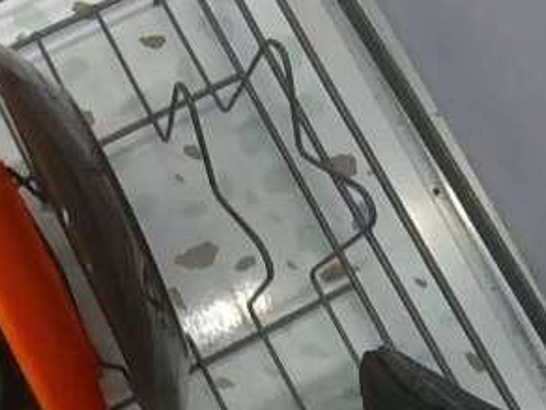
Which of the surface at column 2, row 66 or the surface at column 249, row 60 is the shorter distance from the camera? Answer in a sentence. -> Of the surface at column 2, row 66 and the surface at column 249, row 60, the one in front from the camera's view is the surface at column 2, row 66.
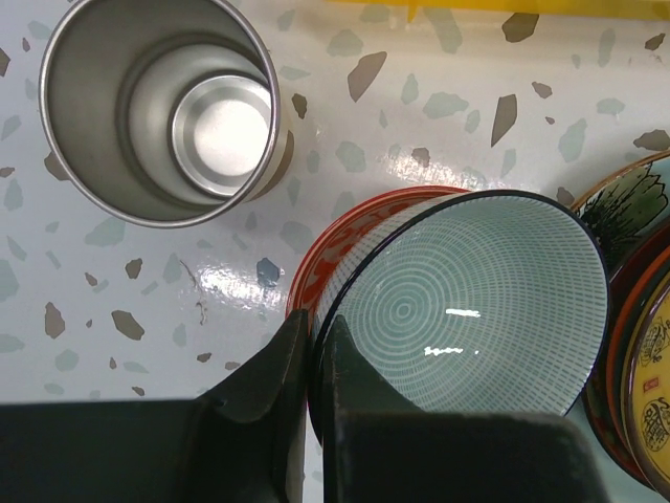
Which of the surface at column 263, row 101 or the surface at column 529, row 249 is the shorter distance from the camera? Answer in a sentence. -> Of the surface at column 263, row 101 and the surface at column 529, row 249, the one in front from the camera's view is the surface at column 529, row 249.
